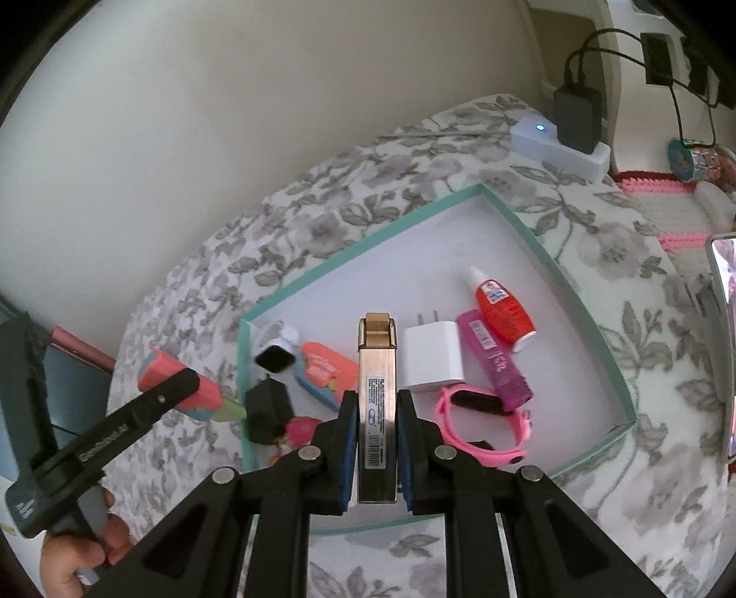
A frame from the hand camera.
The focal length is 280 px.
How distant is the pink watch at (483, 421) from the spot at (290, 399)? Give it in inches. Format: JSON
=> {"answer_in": 6.8}
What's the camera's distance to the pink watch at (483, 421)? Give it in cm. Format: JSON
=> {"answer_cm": 17.3}
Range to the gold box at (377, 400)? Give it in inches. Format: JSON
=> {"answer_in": 4.4}
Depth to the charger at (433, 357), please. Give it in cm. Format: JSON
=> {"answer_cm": 18.1}
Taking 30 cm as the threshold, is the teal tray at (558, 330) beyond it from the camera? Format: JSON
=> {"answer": false}
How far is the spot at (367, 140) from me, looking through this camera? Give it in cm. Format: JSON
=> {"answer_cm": 41.0}
